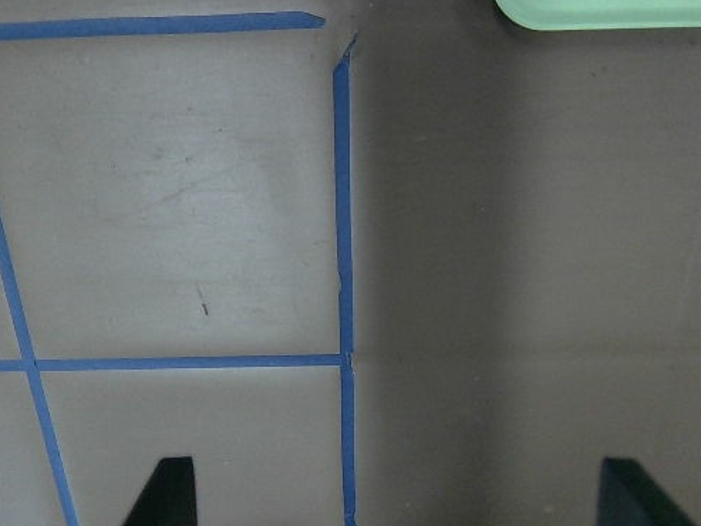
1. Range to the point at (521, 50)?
approx. 15.7in
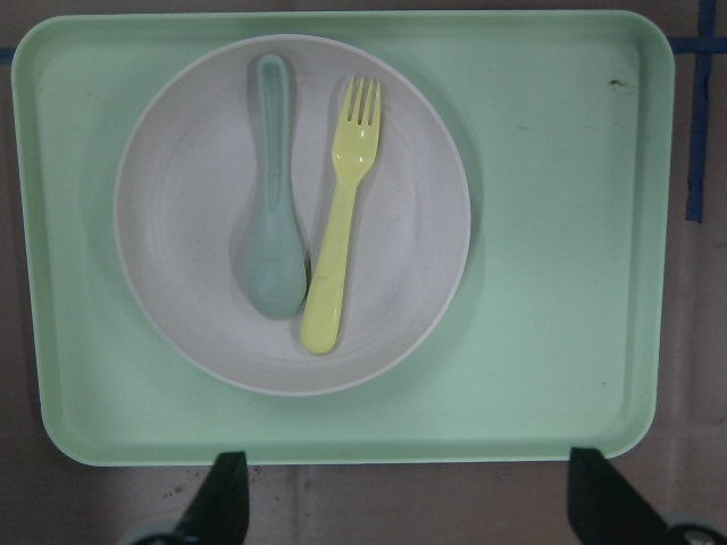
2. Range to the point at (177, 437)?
approx. 12.9in
